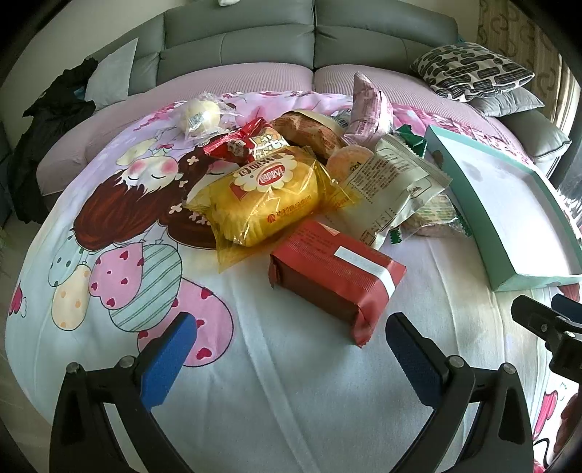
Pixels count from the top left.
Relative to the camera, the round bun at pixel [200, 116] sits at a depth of 21 cm.
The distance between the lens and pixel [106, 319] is 12 cm.
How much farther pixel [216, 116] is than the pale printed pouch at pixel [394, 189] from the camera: 10 cm.
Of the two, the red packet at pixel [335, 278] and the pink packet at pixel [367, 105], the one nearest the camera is the red packet.
